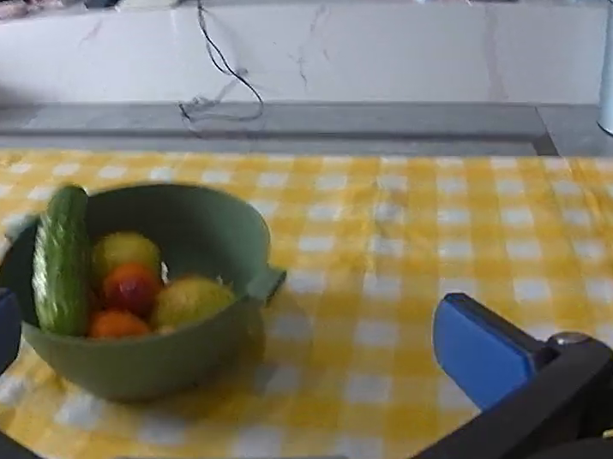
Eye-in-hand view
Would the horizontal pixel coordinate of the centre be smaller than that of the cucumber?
No
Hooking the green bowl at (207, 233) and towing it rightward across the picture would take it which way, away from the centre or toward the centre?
Toward the centre
